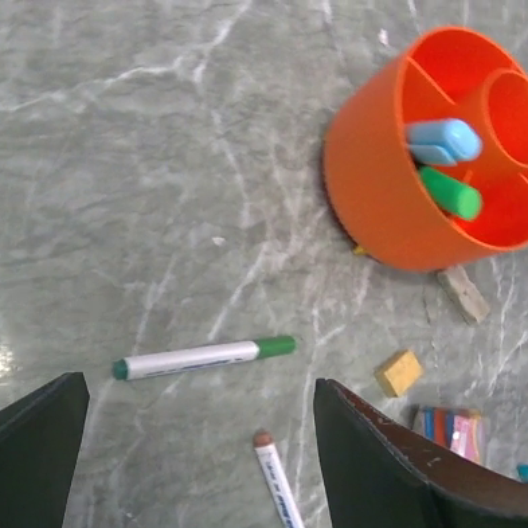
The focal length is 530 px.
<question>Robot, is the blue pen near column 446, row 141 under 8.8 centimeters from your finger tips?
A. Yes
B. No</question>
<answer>B.</answer>
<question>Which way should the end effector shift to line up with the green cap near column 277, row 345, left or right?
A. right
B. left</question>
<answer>A.</answer>
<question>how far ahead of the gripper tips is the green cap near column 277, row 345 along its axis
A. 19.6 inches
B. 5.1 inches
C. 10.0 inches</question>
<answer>B.</answer>
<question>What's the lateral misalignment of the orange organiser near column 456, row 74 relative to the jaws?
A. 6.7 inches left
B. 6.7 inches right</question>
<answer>B.</answer>
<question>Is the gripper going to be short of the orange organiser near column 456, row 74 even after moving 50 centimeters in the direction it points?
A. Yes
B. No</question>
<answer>B.</answer>
